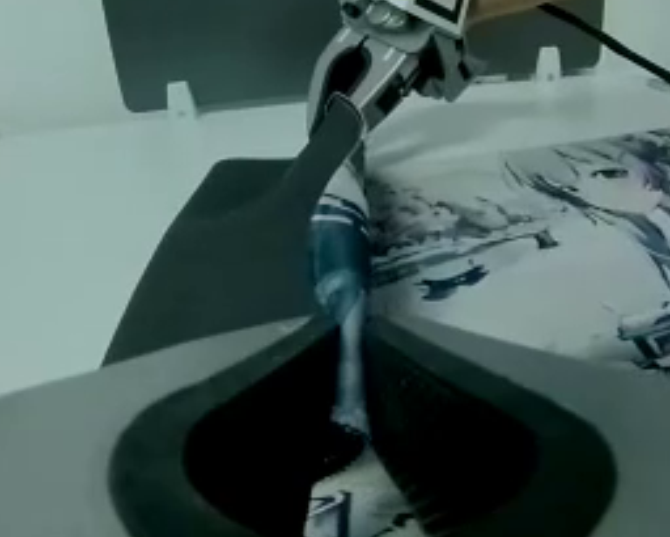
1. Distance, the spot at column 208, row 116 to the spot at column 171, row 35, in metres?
0.133 metres
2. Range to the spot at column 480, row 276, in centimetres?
23.3 centimetres
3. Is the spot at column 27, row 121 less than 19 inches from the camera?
no
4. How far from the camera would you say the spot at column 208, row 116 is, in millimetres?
543 millimetres
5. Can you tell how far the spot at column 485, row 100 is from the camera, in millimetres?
494 millimetres
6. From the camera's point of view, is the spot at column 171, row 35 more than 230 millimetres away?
yes
